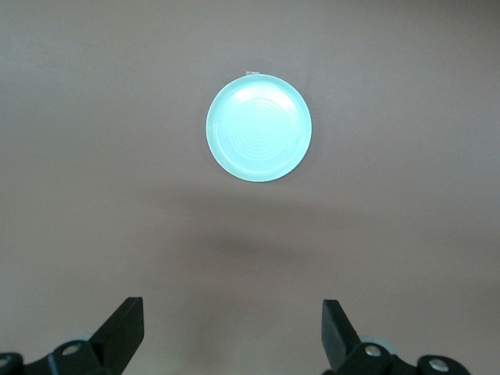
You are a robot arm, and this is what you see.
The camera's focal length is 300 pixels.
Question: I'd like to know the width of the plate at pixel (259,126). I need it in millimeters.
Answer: About 184mm.

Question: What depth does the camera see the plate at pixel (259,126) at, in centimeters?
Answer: About 54.0cm.

